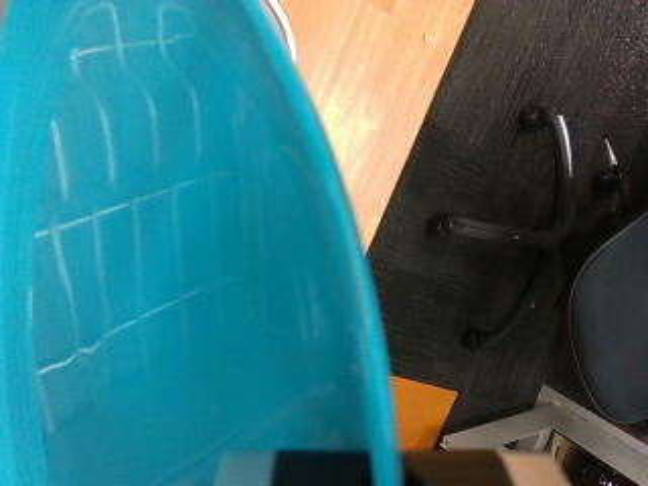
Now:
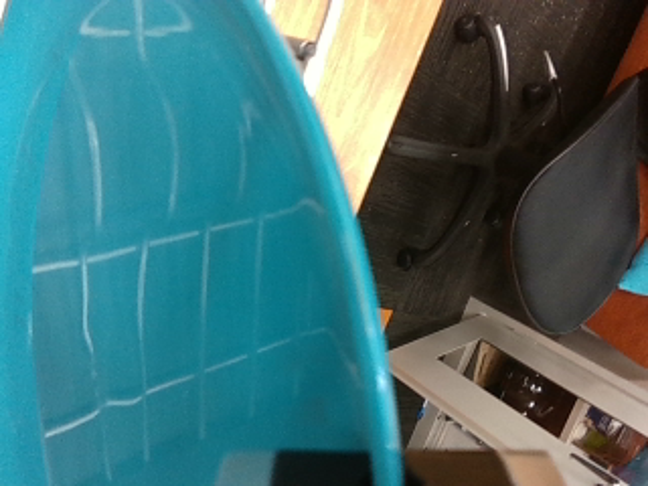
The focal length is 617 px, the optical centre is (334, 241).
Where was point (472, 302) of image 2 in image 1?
[545, 390]
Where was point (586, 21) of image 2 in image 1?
out of view
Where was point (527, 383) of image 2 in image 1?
[604, 481]
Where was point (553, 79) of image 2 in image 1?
[614, 166]
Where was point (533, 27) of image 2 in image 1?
[601, 117]
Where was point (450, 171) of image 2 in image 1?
[517, 253]
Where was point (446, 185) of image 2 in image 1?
[513, 267]
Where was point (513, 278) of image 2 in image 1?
[573, 361]
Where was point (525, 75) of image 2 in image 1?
[595, 163]
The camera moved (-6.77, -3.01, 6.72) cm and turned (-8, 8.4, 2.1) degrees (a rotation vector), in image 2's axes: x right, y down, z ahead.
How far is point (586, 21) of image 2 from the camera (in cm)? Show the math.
Same point in image 1: out of view, so can't triangulate
Depth by eye ≈ 178.5 cm
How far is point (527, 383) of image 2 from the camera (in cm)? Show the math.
Same point in image 1: (604, 481)
Lens distortion: small
With the camera's turn undone = (604, 481) rotated by (8, -8.4, -2.1) degrees = (500, 370)
Disparity in x = 500 - 527 = -27 px
Pixels from centre = 500 - 334 = 166 px
Depth = (focal length * move right - pixels from centre * move ahead) / disparity = (617 * (-6.77) - 166 * 6.72) / (-27) = (-4177.09 - 1115.52) / (-27) = -5292.61 / (-27) = 196.0 cm
